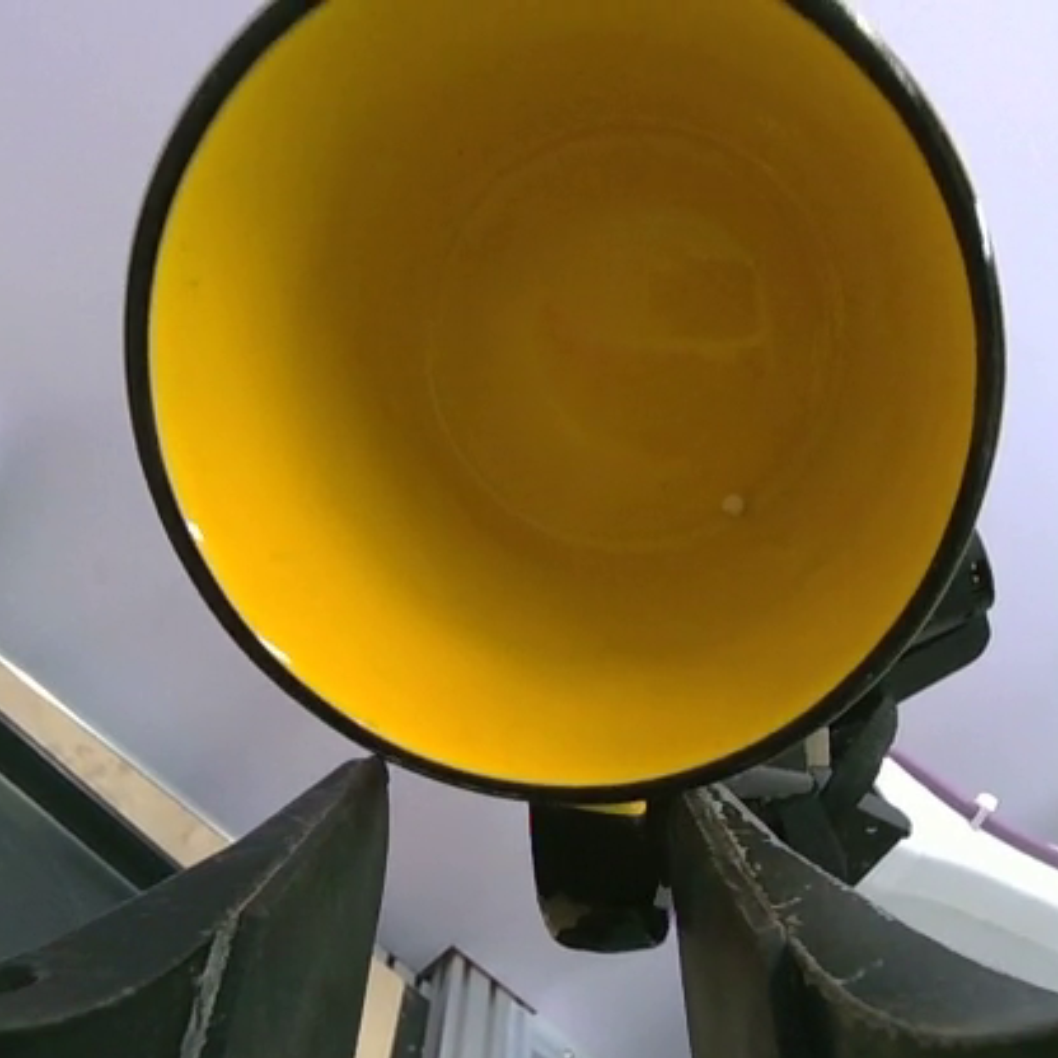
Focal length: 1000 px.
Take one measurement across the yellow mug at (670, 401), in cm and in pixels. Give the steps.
Real size ≈ 8.9 cm
Edges: (133, 401), (998, 401)
Apparent size = 998 − 133 = 865 px
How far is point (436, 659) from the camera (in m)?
0.13
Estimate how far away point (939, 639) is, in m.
0.33
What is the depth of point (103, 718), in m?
0.73
